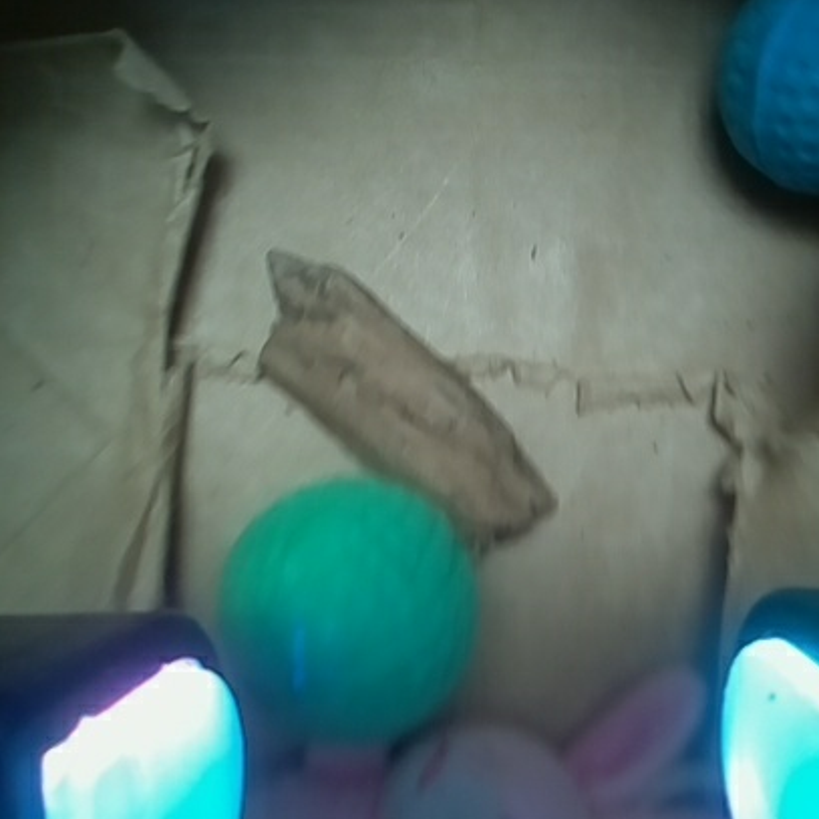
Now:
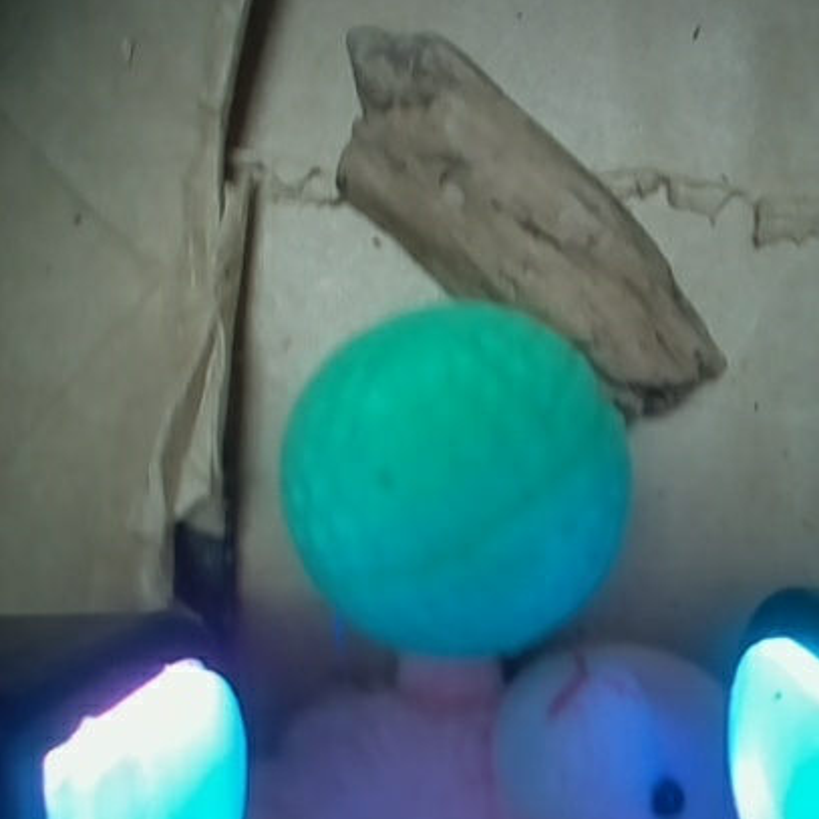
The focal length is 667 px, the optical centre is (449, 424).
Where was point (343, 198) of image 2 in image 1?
[262, 375]
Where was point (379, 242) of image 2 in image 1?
[290, 411]
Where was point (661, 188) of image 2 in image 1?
[507, 369]
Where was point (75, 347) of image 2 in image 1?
[33, 493]
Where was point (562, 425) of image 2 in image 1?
[424, 576]
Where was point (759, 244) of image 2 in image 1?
[581, 412]
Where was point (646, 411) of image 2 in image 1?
[498, 541]
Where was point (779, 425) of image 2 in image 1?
[599, 547]
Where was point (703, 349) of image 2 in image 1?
[536, 497]
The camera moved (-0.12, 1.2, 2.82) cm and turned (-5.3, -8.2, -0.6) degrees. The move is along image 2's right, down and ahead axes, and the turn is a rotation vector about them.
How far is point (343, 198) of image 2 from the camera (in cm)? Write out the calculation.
In image 1: (262, 375)
Lens distortion: small
Corrected for the turn = (262, 375) rotated by (5.3, 8.2, 0.6) degrees = (361, 313)
Disparity in y = 313 - 198 = 115 px
Pixels from centre = 313 - 424 = -111 px
Depth = (focal length * move down - pixels from centre * move ahead) / disparity = (667 * 1.2 - (-111) * 2.82) / 115 = (800.4 - (-313.02)) / 115 = 1113.42 / 115 = 9.7 cm
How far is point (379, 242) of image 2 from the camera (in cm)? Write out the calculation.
In image 1: (290, 411)
Lens distortion: small
Corrected for the turn = (290, 411) rotated by (5.3, 8.2, 0.6) degrees = (388, 349)
Disparity in y = 349 - 242 = 107 px
Pixels from centre = 349 - 424 = -75 px
Depth = (focal length * move down - pixels from centre * move ahead) / disparity = (667 * 1.2 - (-75) * 2.82) / 107 = (800.4 - (-211.5)) / 107 = 1011.9 / 107 = 9.5 cm
